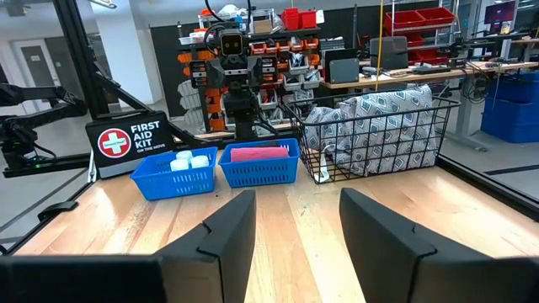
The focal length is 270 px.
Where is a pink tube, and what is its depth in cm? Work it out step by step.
Position in the image: (258, 153)
Opposite edges: (230, 155), (287, 151)
Apparent span = sqrt((287 - 230)**2 + (155 - 151)**2) = 57 px
Physical span ~ 10.4 cm
Depth = focal length * physical span / apparent span = 270 * 10.4 / 57 = 49.3 cm
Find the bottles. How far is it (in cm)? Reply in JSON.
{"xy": [187, 162], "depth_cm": 51.8}
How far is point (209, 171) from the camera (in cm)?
48.7
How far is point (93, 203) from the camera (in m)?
0.523
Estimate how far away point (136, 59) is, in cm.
436.0
